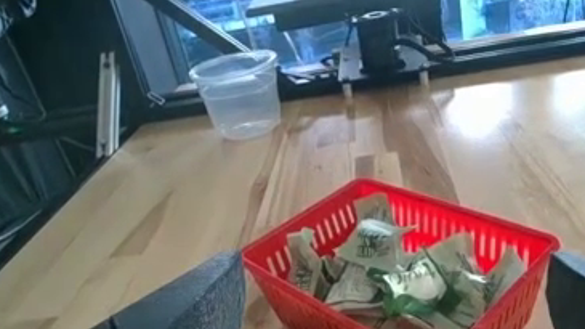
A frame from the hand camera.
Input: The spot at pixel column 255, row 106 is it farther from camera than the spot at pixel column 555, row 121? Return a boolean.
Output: true
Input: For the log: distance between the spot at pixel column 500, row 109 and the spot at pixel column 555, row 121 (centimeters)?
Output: 6.9 cm
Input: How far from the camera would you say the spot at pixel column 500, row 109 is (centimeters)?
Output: 57.6 cm
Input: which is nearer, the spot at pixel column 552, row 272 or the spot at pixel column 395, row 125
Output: the spot at pixel column 552, row 272
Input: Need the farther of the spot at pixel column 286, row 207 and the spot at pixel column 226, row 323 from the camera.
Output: the spot at pixel column 286, row 207
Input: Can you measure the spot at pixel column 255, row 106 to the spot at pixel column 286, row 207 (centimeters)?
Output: 20.8 cm
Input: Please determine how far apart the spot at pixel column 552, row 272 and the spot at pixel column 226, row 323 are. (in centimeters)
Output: 6.4 cm
